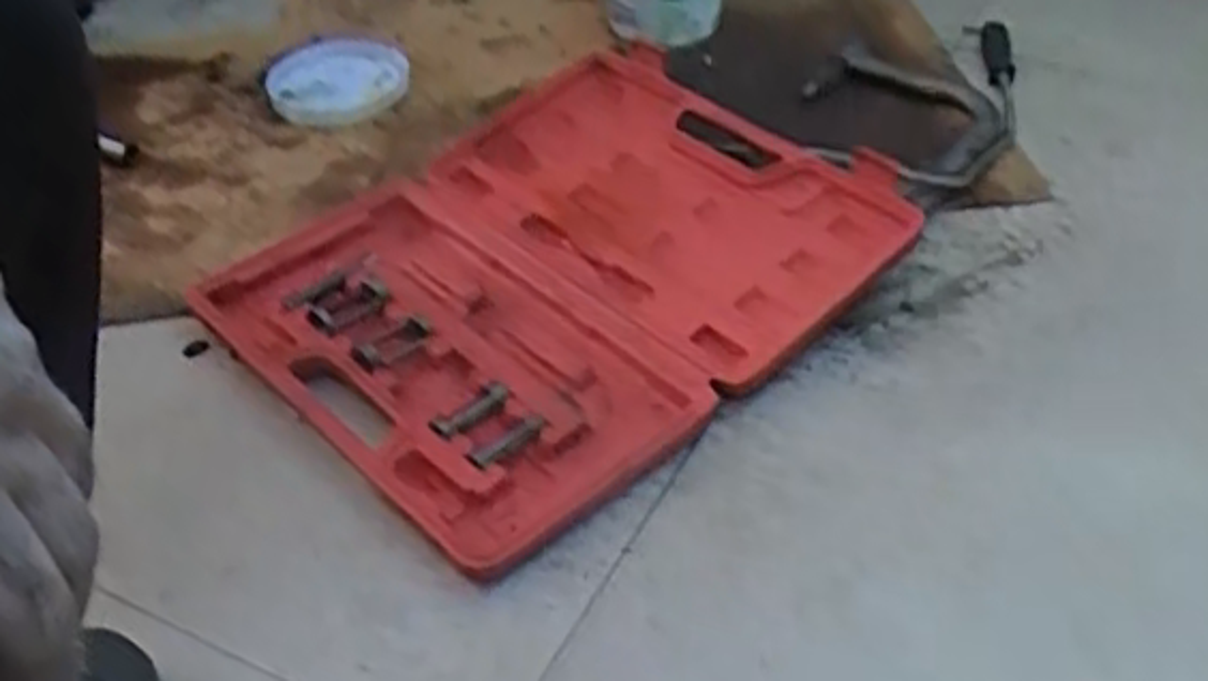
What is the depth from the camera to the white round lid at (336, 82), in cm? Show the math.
Edge pixels: (263, 89), (409, 64)
Actual span parallel to the image plane ≈ 12.4 cm
Span in the image = √((409 − 263)² + (89 − 64)²) = 148 px
Focal length ≈ 1260 px
Distance = focal length × actual span / span in the image = 1260 × 12.4 / 148 = 105.6 cm
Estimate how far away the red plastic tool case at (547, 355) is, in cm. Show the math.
Edge pixels: (387, 499), (868, 153)
Actual span parallel to the image plane ≈ 40.2 cm
Span in the image = √((868 − 387)² + (499 − 153)²) = 593 px
Distance = focal length × actual span / span in the image = 1260 × 40.2 / 593 = 85.4 cm
